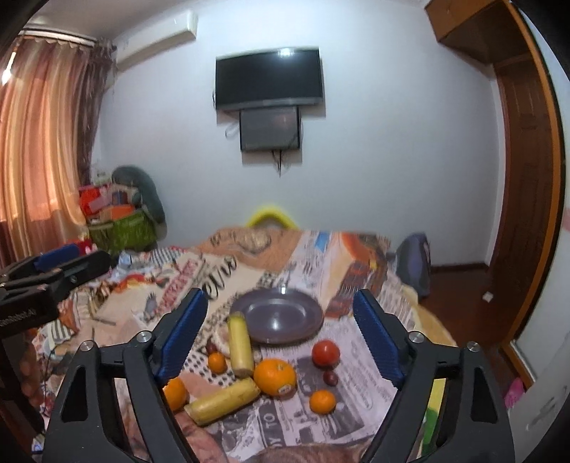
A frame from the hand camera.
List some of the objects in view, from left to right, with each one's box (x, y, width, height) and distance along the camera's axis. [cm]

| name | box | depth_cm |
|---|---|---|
| green bag | [88, 209, 68, 47] | 143.4 |
| orange fruit | [163, 377, 25, 35] | 21.8 |
| yellow sugarcane piece | [184, 378, 77, 48] | 20.4 |
| orange fruit | [208, 352, 19, 22] | 29.8 |
| black flat-screen television | [215, 48, 108, 62] | 117.3 |
| yellow sugarcane piece | [228, 312, 27, 67] | 30.1 |
| gray plate | [230, 287, 94, 57] | 44.9 |
| orange fruit | [253, 358, 44, 39] | 25.8 |
| orange fruit | [309, 390, 27, 25] | 23.2 |
| red tomato | [312, 339, 28, 29] | 31.0 |
| dark red grape | [323, 370, 16, 16] | 28.4 |

